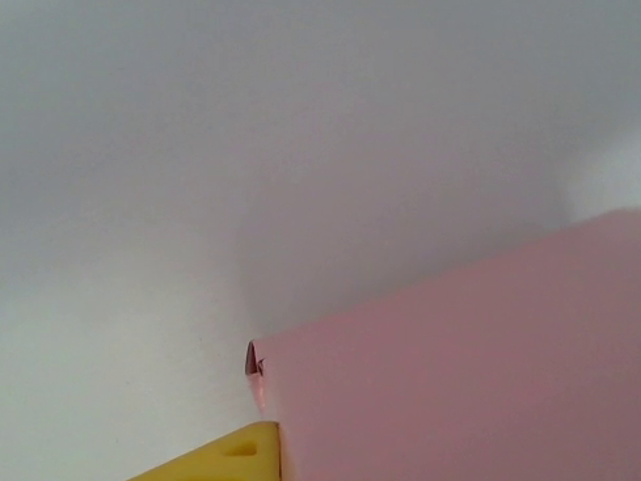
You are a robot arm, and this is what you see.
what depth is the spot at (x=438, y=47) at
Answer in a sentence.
The spot at (x=438, y=47) sits about 0.24 m away.
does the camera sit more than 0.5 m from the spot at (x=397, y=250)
no
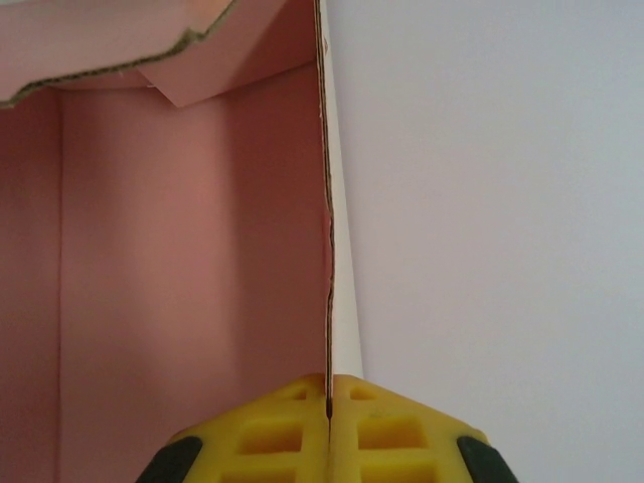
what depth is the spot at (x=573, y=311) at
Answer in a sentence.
The spot at (x=573, y=311) sits about 0.47 m away.
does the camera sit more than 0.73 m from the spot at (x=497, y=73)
no
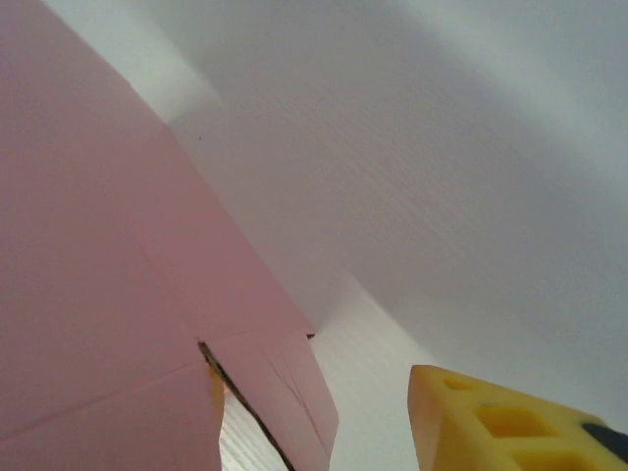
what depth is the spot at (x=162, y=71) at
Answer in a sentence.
The spot at (x=162, y=71) sits about 0.24 m away.
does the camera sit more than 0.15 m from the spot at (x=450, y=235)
yes
